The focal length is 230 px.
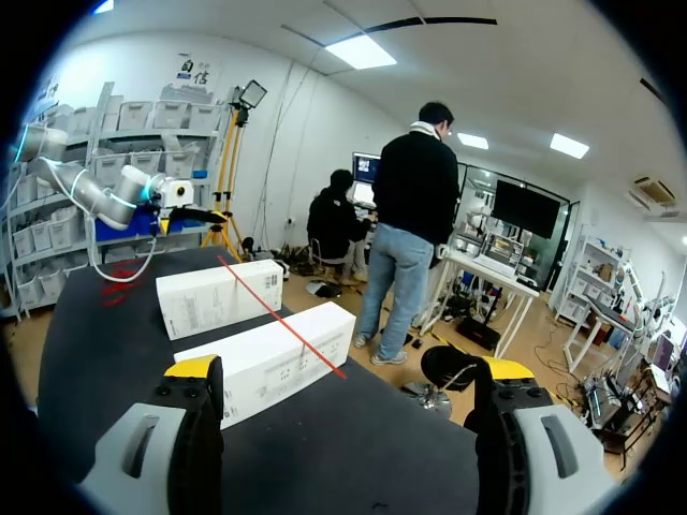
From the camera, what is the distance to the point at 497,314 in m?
2.50

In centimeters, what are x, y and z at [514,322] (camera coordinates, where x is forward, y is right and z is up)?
(225.9, 210.9, -76.6)

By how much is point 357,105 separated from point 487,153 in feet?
10.08

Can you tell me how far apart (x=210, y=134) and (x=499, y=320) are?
3.69m

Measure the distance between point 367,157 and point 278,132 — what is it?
1.14 meters

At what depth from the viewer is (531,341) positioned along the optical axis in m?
1.90

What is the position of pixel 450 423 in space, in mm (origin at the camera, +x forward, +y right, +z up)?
(286, 172, -275)

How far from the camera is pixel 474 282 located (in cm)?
270.3

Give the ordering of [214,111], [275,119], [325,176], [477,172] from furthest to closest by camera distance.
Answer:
[477,172]
[325,176]
[275,119]
[214,111]

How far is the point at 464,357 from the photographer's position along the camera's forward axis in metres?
0.74

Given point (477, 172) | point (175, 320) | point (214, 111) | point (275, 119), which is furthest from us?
point (477, 172)

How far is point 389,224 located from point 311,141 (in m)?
2.26

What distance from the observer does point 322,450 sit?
22.7cm

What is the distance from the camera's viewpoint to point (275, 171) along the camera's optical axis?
2552 mm

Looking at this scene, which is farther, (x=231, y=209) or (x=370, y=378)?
(x=231, y=209)

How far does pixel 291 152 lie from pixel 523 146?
3754mm

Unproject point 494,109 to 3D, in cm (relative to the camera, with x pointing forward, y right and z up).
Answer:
(202.5, 191.7, 202.4)

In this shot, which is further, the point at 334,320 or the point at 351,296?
the point at 351,296

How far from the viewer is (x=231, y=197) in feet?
6.78

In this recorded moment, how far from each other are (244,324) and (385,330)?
3.559ft

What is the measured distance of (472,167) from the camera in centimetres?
496.1

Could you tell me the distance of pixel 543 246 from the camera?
12.661 feet

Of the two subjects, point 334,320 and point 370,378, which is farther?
point 370,378
